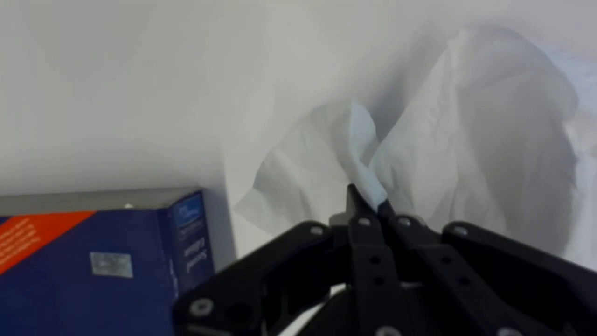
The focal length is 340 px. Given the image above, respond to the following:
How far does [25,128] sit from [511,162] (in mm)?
300

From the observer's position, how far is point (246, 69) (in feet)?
0.637

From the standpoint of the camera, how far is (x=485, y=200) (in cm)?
16.9

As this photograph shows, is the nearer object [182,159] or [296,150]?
[296,150]

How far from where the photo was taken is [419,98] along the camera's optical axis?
16.5 centimetres

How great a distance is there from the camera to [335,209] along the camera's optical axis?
6.86 inches

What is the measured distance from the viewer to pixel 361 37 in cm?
17.7

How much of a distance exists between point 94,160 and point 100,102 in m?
0.039

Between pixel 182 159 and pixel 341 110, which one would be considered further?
pixel 182 159

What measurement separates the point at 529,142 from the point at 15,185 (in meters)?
0.325

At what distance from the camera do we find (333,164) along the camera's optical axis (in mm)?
168

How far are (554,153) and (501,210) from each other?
35 mm

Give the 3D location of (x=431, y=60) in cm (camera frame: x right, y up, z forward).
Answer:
(6.5, 5.5, 17.2)

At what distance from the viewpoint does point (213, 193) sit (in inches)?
8.45

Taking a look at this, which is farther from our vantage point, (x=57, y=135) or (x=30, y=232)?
(x=57, y=135)

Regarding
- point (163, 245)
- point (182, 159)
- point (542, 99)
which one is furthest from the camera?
point (182, 159)

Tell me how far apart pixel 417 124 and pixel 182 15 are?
14.4 centimetres

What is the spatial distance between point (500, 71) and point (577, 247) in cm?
8.9

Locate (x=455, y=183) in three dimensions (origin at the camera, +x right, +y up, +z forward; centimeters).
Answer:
(7.7, -0.7, 17.0)

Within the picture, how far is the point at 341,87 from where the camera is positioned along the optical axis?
185 millimetres

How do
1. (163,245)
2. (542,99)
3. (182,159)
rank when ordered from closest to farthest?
(542,99) → (163,245) → (182,159)

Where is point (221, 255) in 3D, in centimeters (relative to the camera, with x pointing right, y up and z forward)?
(-5.1, -5.6, 22.1)

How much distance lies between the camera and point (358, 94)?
18.3 cm
